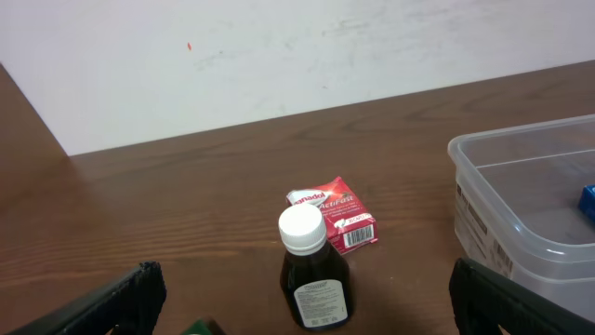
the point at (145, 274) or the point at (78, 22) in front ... the point at (145, 274)
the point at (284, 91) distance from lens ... 58.9 centimetres
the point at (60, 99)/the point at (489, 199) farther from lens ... the point at (60, 99)
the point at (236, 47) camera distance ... 54.4 centimetres
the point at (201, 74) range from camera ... 57.2 centimetres
